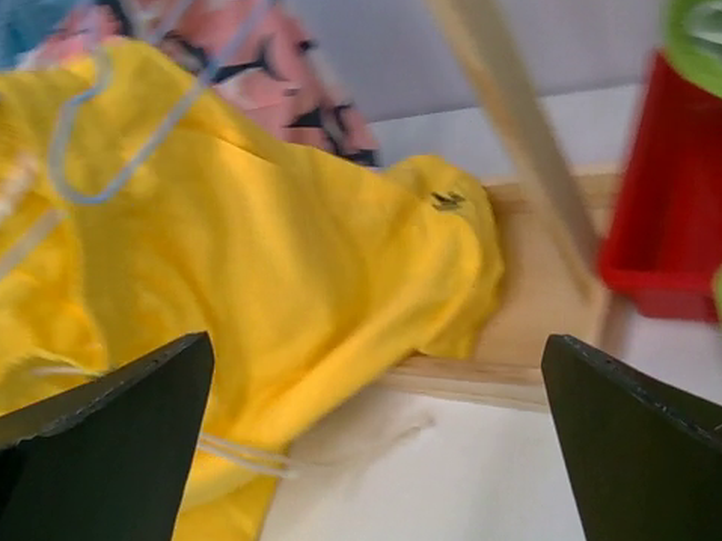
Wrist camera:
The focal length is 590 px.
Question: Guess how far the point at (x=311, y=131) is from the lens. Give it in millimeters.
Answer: 664

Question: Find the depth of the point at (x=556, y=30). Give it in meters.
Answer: 0.690

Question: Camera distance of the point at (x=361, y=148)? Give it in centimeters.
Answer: 70.7

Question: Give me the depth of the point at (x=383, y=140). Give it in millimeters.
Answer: 847

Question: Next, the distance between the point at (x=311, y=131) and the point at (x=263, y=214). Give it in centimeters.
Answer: 23.8

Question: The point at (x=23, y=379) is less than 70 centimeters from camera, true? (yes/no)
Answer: yes

